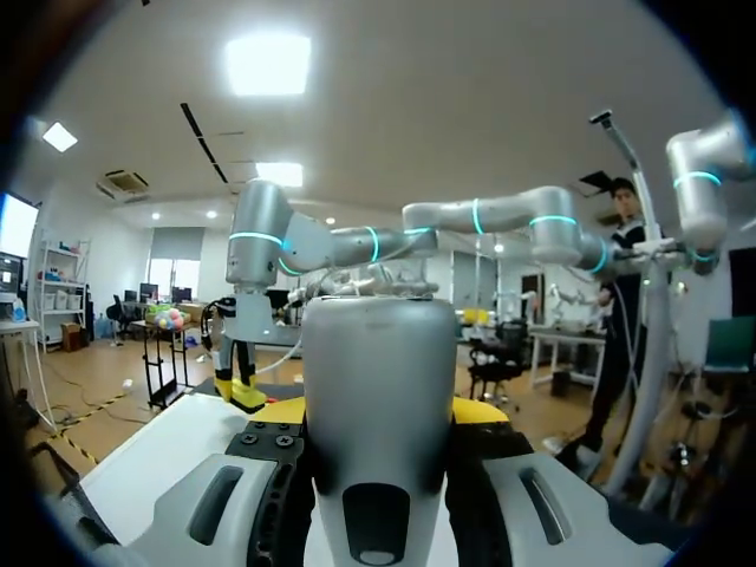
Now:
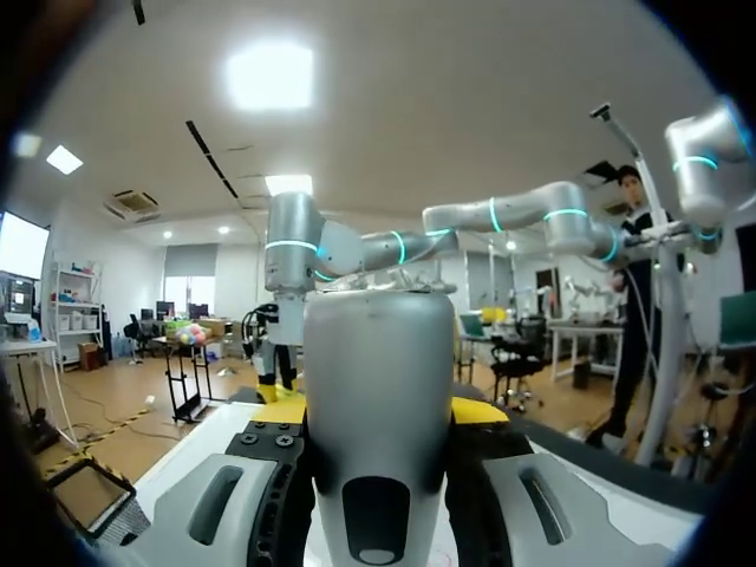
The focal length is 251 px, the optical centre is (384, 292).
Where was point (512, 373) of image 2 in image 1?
[489, 377]
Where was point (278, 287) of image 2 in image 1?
[237, 280]
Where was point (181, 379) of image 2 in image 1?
[157, 364]
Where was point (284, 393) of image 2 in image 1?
[241, 389]
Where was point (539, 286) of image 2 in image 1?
[523, 291]
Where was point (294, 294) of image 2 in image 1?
[254, 288]
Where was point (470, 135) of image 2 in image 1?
[465, 135]
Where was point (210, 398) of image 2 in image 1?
[186, 385]
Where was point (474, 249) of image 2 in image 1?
[459, 250]
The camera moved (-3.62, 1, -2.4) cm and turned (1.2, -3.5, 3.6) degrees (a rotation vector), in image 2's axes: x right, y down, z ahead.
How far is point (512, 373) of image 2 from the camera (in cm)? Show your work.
In image 1: (489, 377)
Lens distortion: too large to triangulate
Depth by eye ~ 199.6 cm
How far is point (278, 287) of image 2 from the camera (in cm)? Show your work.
In image 1: (237, 280)
Lens distortion: too large to triangulate
Depth by eye ~ 39.5 cm
